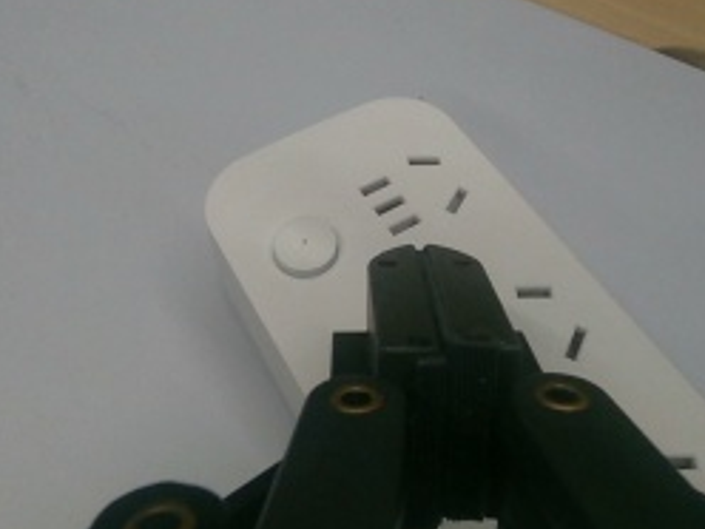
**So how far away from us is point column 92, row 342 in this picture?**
Approximately 0.158 meters.

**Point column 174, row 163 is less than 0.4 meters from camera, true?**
Yes.

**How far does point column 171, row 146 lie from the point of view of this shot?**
Approximately 0.191 meters.

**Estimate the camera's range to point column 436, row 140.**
Approximately 0.153 meters.

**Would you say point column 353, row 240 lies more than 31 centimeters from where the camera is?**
No.

